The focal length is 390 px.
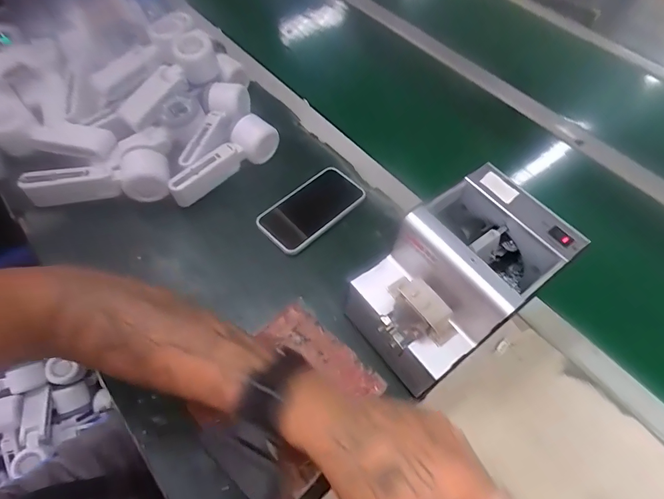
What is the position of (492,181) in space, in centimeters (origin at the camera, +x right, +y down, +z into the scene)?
(16.2, -6.9, 39.9)

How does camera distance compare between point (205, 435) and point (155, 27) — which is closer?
point (205, 435)

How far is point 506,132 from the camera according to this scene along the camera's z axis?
0.93 metres

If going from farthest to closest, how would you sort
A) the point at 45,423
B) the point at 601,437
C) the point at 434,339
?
the point at 45,423 > the point at 601,437 > the point at 434,339

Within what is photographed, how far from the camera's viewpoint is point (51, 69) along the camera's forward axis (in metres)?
0.53

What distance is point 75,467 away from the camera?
1.527 ft

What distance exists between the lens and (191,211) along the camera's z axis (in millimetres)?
524

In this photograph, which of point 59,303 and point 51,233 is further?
point 51,233

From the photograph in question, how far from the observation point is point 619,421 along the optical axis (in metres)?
0.41

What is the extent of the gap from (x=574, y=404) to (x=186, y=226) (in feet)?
1.66

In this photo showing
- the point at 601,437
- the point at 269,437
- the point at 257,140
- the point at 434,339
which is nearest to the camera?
the point at 269,437

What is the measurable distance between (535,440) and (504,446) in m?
0.03

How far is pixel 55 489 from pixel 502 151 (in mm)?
1039

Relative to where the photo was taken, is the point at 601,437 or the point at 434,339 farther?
the point at 601,437

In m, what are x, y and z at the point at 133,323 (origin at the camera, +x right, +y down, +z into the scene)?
(-0.145, 0.054, 0.288)

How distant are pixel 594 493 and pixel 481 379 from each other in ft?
0.45

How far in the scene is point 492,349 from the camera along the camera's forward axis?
1.464ft

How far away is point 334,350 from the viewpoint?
1.297 feet

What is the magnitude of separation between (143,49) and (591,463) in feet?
2.32

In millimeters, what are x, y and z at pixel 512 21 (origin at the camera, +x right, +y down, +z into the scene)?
(476, -603, 1042)

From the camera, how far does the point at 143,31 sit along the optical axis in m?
0.52

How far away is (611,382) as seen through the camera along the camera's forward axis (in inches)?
16.84

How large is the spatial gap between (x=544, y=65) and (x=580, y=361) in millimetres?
1052
